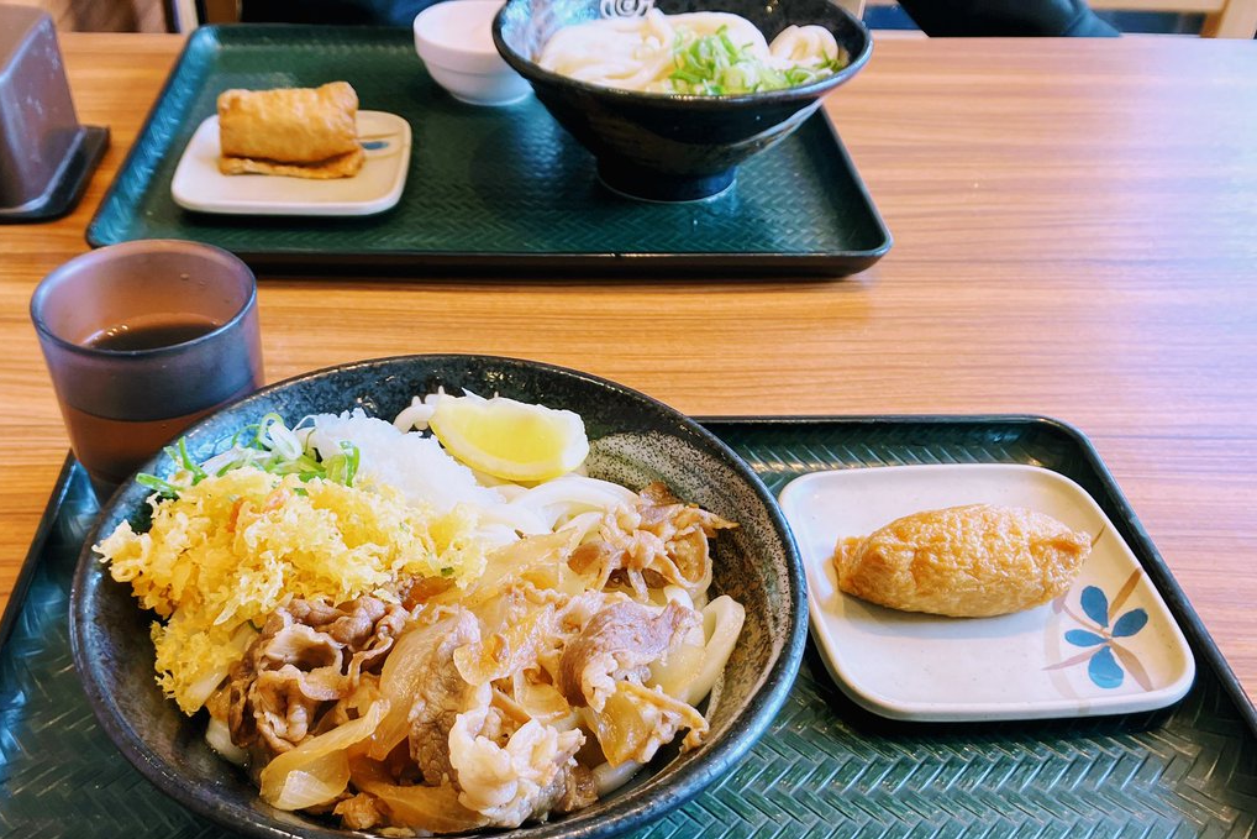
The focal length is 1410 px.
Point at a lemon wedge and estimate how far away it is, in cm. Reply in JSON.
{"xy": [509, 436], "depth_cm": 45.8}
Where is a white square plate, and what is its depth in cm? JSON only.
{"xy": [1000, 651], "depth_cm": 44.4}
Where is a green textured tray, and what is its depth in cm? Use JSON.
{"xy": [485, 179], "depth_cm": 67.8}
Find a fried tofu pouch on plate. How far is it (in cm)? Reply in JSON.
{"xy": [962, 562], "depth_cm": 44.4}
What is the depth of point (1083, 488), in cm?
50.2
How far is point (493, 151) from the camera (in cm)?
70.1
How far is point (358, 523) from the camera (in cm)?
41.3
